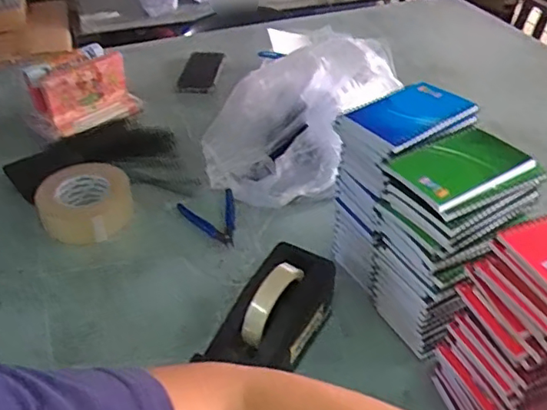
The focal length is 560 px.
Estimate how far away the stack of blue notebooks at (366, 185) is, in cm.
68.8
